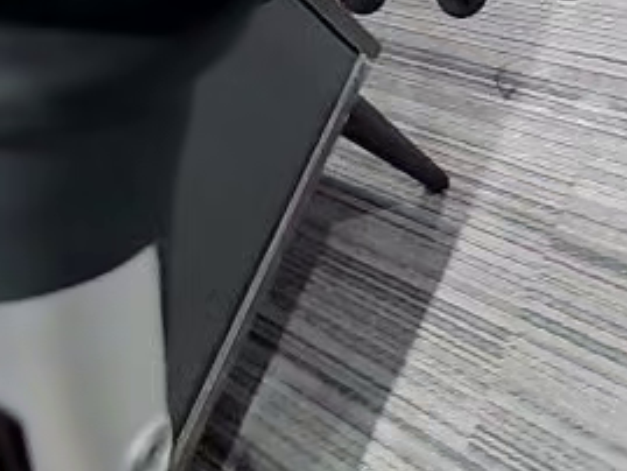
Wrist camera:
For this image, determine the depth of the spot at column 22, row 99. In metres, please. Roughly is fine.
Around 0.06m
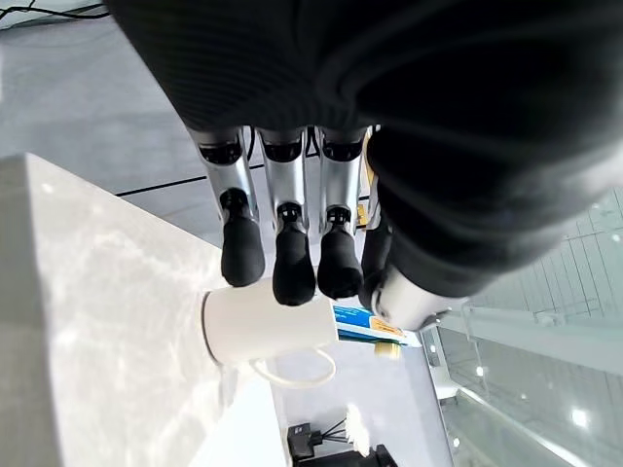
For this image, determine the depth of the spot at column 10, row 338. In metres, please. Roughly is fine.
Around 0.14m
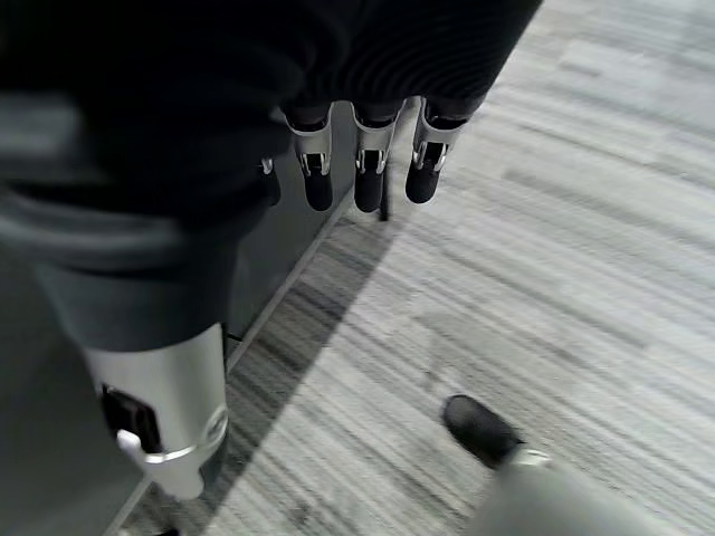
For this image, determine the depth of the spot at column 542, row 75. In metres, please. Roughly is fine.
Around 0.74m
